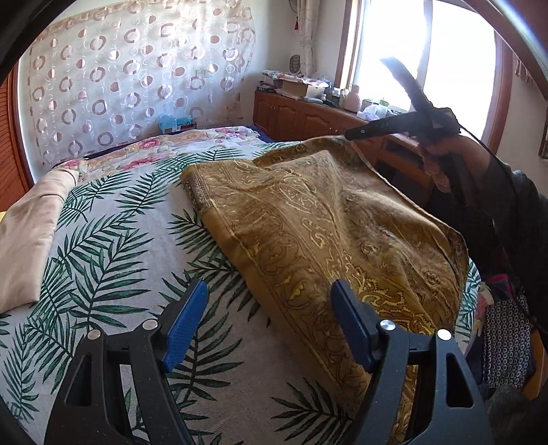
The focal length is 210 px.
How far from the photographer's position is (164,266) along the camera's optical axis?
16.8 centimetres

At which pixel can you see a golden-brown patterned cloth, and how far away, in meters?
[325, 219], 0.172 meters

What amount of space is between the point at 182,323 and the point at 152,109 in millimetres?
1986

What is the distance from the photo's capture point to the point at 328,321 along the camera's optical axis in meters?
0.111

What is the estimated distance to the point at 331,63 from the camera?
141.2 cm

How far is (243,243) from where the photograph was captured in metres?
0.160

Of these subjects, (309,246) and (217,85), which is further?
(217,85)

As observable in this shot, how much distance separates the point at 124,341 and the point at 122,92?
1973 millimetres

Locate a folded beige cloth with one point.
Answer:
(31, 233)

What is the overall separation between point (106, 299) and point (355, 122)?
1.471m

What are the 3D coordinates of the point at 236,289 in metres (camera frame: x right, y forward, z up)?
(-0.026, 0.163, -0.046)

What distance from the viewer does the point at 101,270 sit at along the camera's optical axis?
15.1 cm

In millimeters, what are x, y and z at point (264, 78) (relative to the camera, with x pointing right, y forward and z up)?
(-42, 1694, 1499)

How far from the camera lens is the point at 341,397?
91 mm

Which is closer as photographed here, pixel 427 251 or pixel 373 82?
pixel 427 251

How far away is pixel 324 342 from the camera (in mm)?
108

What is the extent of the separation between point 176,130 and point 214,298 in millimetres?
1752

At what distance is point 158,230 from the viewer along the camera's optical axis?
199 millimetres

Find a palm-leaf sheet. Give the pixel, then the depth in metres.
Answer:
(113,246), 0.173 metres

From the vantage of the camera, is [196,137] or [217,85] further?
[217,85]
